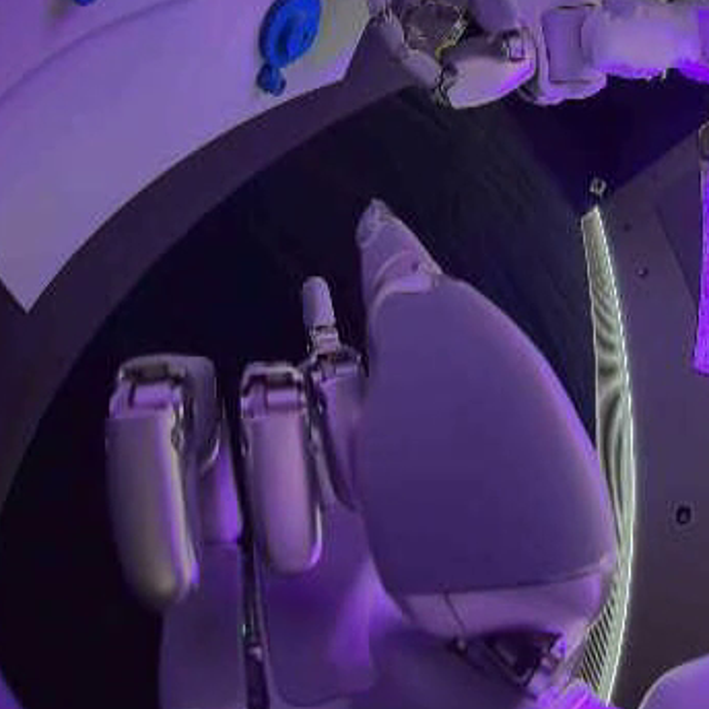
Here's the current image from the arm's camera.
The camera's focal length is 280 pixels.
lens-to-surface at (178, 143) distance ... 0.17m
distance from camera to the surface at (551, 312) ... 1.38m
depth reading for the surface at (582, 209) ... 2.19m
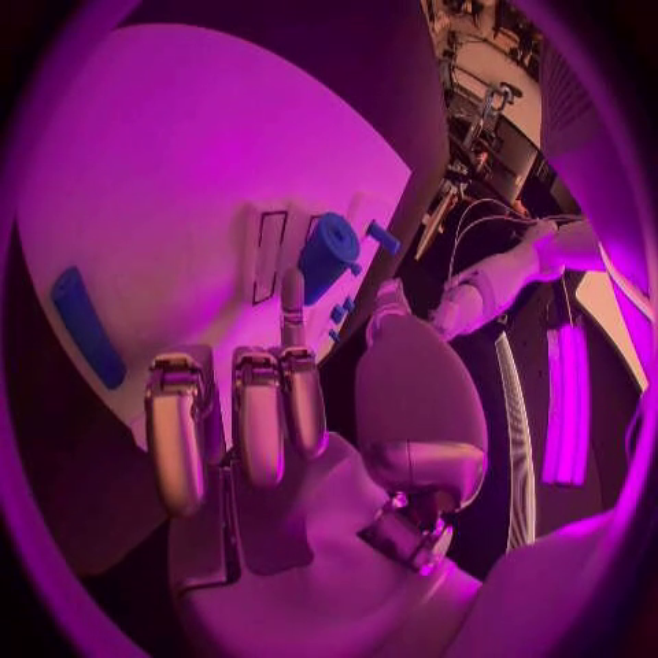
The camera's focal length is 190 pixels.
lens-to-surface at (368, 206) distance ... 0.19m
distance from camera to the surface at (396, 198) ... 0.26m
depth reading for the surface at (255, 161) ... 0.08m
